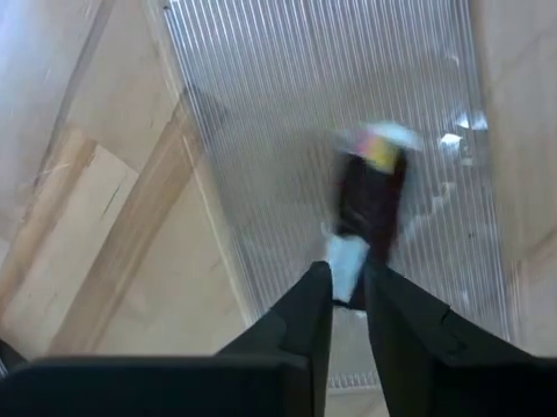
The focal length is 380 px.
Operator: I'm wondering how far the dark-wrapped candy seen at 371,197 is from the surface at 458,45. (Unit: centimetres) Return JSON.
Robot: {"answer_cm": 6.6}
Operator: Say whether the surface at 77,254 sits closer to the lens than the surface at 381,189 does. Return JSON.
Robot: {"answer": false}
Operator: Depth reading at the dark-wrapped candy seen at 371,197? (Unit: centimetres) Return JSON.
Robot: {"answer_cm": 15.3}
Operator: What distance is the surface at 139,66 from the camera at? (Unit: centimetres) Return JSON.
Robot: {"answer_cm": 17.1}
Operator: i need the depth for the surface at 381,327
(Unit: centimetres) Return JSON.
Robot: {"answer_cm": 8.5}
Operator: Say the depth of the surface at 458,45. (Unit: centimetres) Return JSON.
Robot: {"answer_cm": 13.5}
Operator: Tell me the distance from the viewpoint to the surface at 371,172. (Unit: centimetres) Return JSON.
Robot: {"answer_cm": 15.2}
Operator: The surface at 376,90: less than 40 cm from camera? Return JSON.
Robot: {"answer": true}
